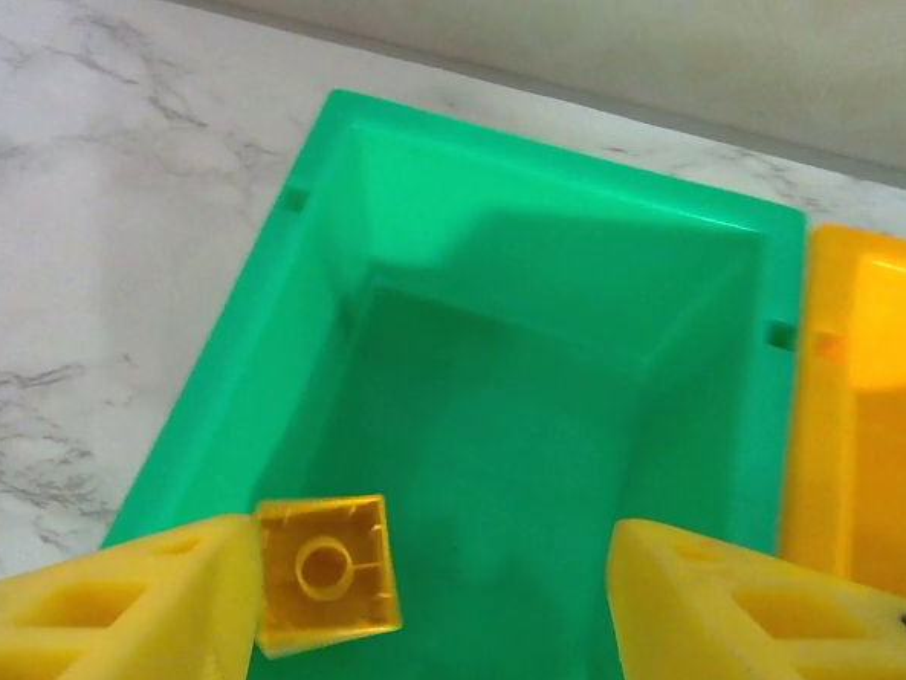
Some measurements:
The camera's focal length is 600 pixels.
To reach the yellow lego near [329, 579], which way would the yellow-orange bin near [845, 333] need to slide across the image, right or left?
A. left
B. right
A
In the wrist camera image, which vertical direction is the yellow-orange bin near [845, 333] from the yellow lego near [329, 579]? Choose down or up.
A. down
B. up
B
Picture the gripper moving 0.072 metres forward the way it points: would its fingertips end up short of the yellow-orange bin near [845, 333]?
A. No
B. Yes
A
